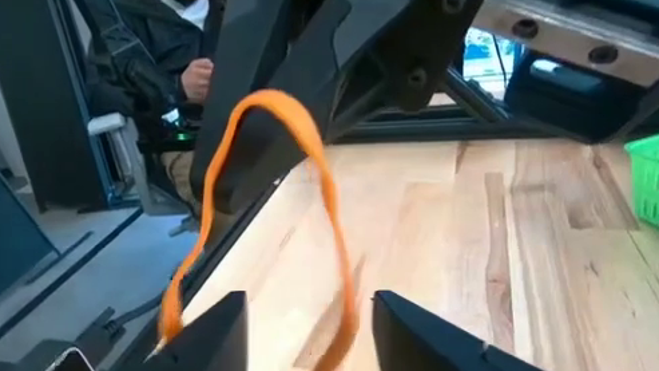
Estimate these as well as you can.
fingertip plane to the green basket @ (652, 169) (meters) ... 0.199
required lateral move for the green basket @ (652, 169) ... right
